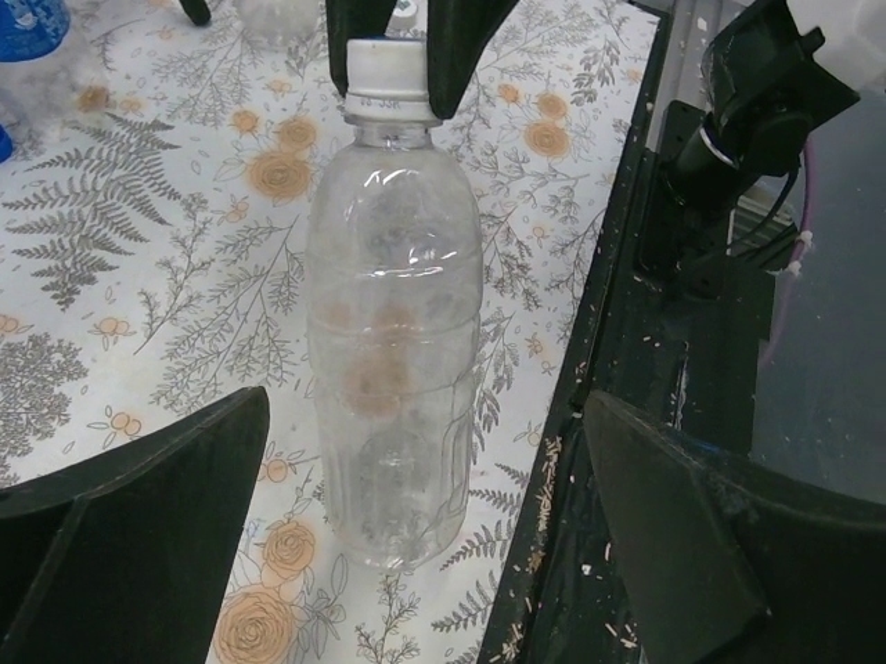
In pixel coordinates, is x of the scuffed black strip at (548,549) minus x of the cap at (385,68) negative or positive?
positive
From the camera's view, is it untrue that the scuffed black strip is not to the right of the cap at (385,68)?
yes
If someone subtracted the length of the cap at (385,68) from the length of the bottle at (395,248) and got a negative number, did they make an error?
yes
Suppose the cap at (385,68) exactly fills one box and the bottle at (395,248) exactly fills another. Which box holds the cap at (385,68), the bigger box or the smaller box?
the smaller box
Suppose the image is a map with north at the bottom. Is the cap at (385,68) north of the scuffed black strip?
no
A laser rangefinder at the camera fires one pulse that strikes both the scuffed black strip and the cap at (385,68). Does the reflection off the scuffed black strip come back earlier?
no
